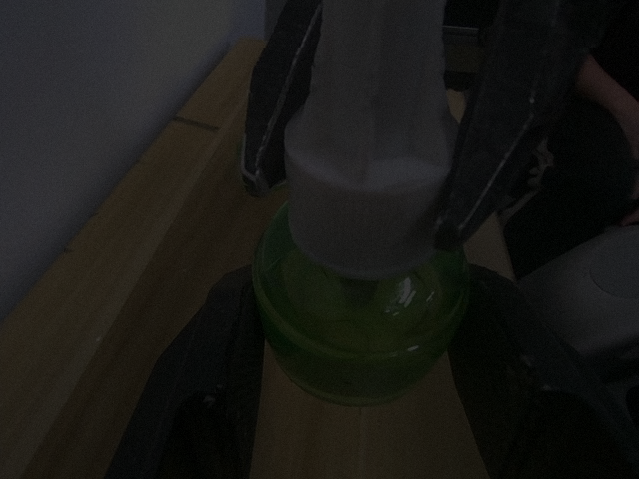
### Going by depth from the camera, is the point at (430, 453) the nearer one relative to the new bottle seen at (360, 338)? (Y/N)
N

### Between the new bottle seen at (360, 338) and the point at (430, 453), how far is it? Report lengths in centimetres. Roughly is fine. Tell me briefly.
Somewhere around 14 cm.

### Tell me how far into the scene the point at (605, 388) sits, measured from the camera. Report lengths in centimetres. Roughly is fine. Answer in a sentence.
It's 6 cm away.

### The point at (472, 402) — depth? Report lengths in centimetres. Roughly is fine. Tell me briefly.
About 7 cm.

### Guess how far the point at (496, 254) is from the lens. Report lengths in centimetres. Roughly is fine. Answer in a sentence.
I'd say 29 cm.

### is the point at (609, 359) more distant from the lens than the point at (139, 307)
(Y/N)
Y

